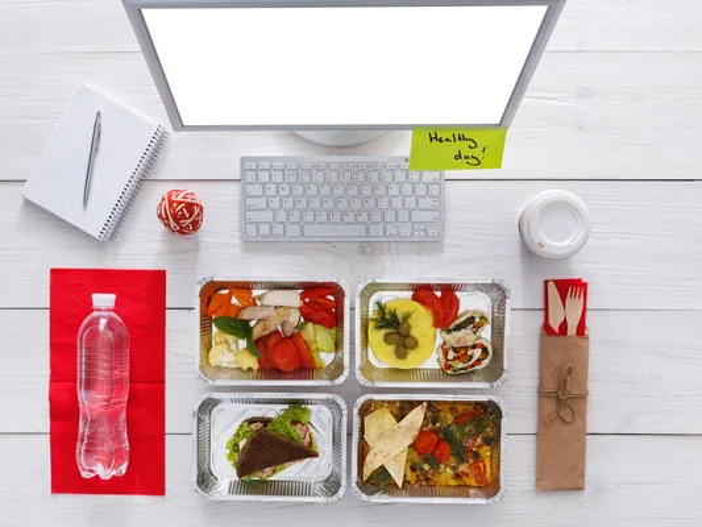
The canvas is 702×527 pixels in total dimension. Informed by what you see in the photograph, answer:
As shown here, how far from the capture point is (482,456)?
39.9 inches

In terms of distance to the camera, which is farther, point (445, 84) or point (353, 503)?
point (353, 503)

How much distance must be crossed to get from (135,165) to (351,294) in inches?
15.7

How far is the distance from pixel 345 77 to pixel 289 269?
0.43m

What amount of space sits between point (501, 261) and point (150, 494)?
691 millimetres

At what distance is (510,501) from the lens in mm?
1040

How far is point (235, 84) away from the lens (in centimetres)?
67

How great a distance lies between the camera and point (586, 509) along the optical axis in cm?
104

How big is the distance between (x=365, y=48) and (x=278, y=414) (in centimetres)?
64

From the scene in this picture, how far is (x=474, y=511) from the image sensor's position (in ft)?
3.41

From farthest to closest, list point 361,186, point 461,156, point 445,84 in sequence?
point 361,186, point 461,156, point 445,84

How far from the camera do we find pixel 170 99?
679mm

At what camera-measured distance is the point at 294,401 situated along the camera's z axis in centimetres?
102

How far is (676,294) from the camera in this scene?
3.40 ft

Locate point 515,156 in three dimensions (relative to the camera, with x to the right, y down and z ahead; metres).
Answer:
(0.26, -0.17, 1.02)

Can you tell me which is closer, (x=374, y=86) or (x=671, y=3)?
(x=374, y=86)

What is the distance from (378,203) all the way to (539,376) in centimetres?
38

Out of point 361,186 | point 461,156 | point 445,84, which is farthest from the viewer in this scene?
point 361,186

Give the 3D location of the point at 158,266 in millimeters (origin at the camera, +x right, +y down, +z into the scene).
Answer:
(-314, 5, 1026)

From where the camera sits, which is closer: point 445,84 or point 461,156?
point 445,84

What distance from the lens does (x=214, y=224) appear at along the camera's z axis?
1.02m

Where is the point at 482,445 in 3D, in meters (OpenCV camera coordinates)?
(0.21, 0.29, 1.02)

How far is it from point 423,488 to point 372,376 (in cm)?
20
